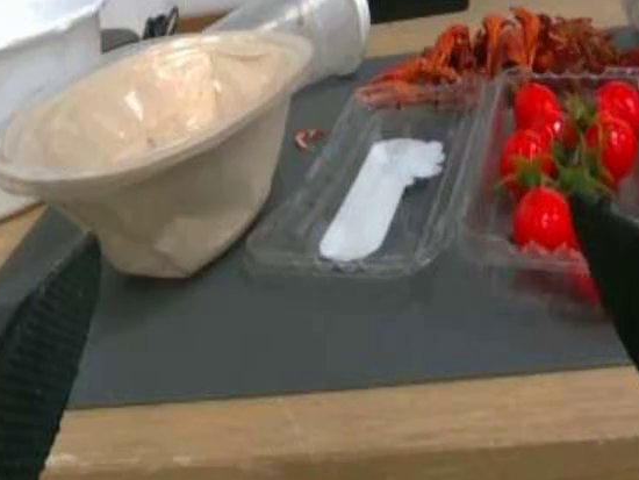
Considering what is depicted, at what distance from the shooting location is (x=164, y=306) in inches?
10.90

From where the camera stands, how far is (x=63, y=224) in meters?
0.361

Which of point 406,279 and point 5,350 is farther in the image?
point 406,279

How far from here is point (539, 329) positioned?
23.1 cm

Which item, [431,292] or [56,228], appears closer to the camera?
[431,292]

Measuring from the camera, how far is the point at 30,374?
8.9 centimetres

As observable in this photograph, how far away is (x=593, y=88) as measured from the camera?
0.366m

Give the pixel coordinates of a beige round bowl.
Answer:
(158, 142)

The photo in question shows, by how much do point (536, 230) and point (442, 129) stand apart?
0.486 ft

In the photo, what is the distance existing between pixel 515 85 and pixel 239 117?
21.2 centimetres

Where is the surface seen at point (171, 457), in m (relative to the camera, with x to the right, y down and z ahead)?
(-0.054, 0.059, 0.207)

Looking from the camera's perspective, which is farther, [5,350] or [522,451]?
[522,451]

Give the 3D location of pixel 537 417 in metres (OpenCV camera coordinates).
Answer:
(0.073, 0.045, 0.200)

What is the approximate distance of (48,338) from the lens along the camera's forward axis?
3.73 inches

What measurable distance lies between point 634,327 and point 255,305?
0.188m

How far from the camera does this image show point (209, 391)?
229 mm

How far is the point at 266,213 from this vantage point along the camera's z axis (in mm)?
337

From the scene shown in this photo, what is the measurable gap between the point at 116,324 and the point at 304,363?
0.099 metres
